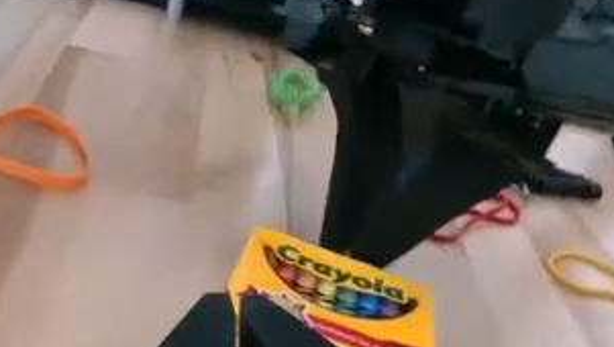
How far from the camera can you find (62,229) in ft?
0.846

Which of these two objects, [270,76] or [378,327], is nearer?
[378,327]

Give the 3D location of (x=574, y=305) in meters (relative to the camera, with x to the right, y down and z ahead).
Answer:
(0.122, 0.063, 0.335)

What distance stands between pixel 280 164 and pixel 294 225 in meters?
0.055

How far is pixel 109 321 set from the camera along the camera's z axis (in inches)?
8.82

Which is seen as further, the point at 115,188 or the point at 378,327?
the point at 115,188

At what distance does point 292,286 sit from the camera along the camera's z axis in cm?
22.9

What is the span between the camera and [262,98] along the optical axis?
43.0 cm

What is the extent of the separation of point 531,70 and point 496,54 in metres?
0.028

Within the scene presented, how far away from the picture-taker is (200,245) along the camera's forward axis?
27.9cm

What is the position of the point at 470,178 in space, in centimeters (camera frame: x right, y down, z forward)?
(5.8, 0.2, 25.9)

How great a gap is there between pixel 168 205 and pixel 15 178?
0.229ft

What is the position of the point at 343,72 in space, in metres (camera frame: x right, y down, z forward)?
(0.013, -0.041, 0.281)

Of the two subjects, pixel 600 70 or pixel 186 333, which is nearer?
pixel 186 333

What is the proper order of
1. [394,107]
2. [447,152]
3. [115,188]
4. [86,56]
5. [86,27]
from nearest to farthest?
[447,152] < [394,107] < [115,188] < [86,56] < [86,27]

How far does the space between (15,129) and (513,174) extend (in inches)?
8.83

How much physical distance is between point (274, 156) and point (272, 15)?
192 millimetres

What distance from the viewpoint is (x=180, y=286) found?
0.829 ft

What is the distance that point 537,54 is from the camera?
211 millimetres

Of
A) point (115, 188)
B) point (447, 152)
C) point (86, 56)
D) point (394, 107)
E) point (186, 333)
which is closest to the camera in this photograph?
point (186, 333)

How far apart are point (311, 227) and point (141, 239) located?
0.086m

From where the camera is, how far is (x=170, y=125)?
363 millimetres

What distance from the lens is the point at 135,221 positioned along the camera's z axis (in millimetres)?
278
